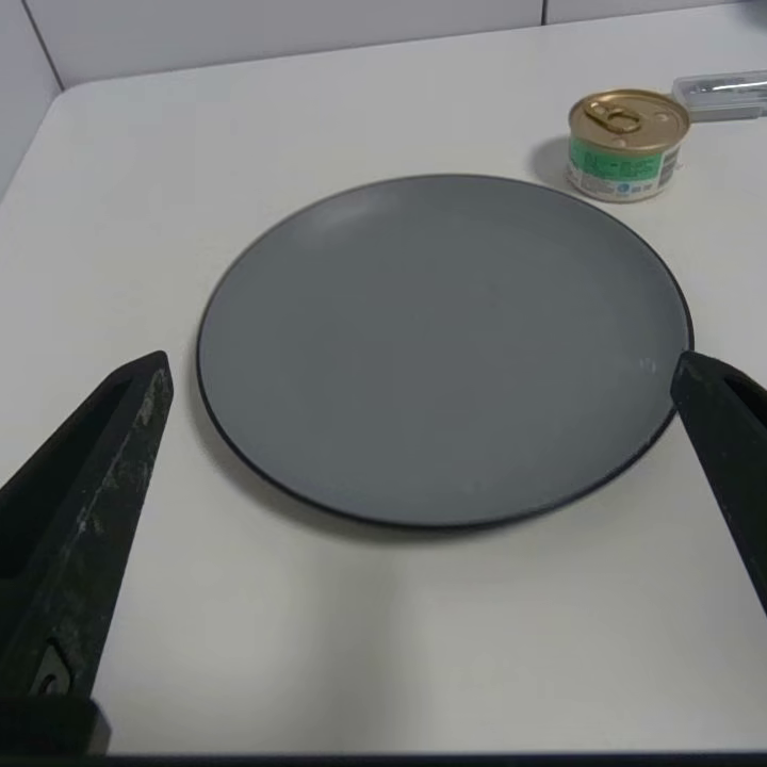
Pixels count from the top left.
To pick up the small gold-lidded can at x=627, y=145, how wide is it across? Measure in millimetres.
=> roughly 57 mm
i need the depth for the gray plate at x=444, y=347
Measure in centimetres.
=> roughly 32.7 cm
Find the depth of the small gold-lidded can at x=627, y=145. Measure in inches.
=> roughly 14.5 in
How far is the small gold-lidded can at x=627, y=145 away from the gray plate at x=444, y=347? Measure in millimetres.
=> roughly 157 mm
